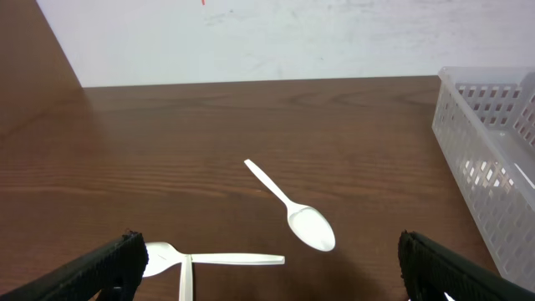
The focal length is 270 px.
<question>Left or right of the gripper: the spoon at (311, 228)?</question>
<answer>right</answer>
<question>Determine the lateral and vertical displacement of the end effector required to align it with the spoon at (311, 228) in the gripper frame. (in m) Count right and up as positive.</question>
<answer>0.044, -0.123</answer>
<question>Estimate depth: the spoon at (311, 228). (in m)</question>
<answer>0.280</answer>
